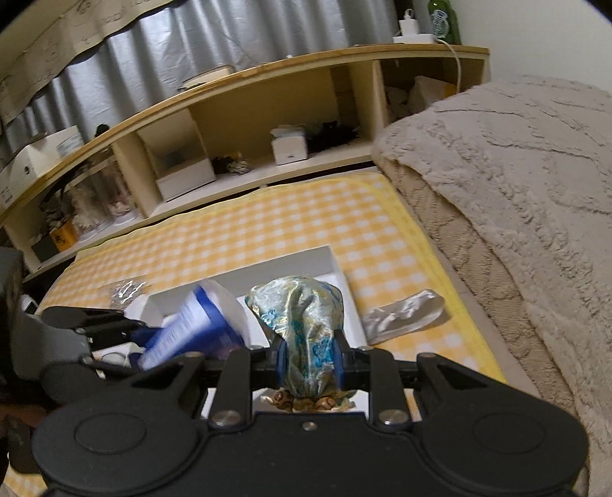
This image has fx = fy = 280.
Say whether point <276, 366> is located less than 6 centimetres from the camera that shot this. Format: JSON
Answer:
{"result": false}
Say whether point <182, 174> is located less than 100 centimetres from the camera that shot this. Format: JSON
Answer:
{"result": true}
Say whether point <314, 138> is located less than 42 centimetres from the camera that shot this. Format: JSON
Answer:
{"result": false}
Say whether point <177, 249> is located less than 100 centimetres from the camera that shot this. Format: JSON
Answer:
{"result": true}
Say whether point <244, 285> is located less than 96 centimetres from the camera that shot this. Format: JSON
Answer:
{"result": true}
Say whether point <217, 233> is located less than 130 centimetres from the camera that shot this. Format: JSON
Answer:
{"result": true}
